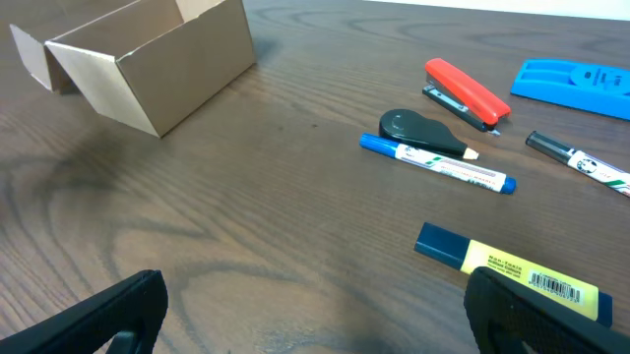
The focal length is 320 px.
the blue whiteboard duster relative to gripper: Right: 26.2 centimeters, up: 2.3 centimeters, forward: 25.4 centimeters
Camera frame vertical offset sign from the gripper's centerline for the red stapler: Up
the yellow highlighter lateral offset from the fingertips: Right: 10.0 centimeters
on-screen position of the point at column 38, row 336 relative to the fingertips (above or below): Below
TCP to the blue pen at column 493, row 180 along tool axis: 16.7 centimeters
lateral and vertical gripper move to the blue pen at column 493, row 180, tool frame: Right: 14.9 centimeters, down: 4.2 centimeters
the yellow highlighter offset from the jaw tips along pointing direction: 10.7 centimeters
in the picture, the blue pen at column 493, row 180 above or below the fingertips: Above
